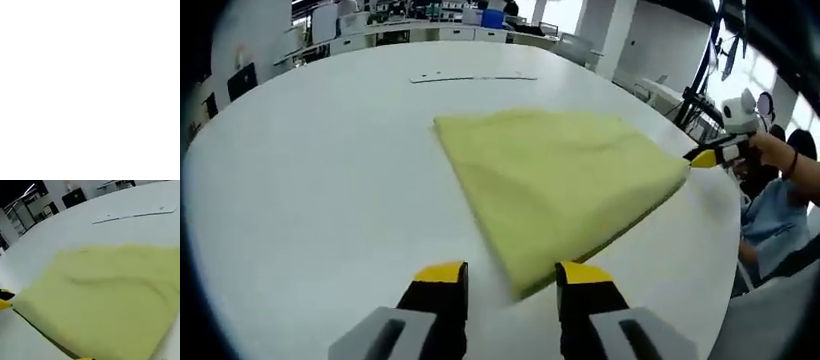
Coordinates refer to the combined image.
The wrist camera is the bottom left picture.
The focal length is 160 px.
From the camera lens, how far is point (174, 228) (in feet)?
0.929

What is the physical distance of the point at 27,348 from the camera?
0.219m

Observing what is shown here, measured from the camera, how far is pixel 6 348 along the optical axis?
0.249 meters

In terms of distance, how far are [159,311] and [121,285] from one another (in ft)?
0.244

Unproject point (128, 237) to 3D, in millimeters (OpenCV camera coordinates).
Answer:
(85, -76, 341)

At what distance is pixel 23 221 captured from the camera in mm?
5991

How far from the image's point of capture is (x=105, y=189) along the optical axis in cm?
268.6

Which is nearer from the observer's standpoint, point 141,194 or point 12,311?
point 12,311

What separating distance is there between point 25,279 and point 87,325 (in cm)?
34.3

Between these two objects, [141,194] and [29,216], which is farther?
[29,216]

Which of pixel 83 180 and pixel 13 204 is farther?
pixel 13 204

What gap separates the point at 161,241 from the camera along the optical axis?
26.8cm

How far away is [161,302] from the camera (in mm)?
162

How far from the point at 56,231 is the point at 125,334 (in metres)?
0.729

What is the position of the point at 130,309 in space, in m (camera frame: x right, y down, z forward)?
(0.048, 0.048, 0.179)

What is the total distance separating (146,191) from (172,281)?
675 millimetres

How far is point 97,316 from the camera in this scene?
0.648 feet
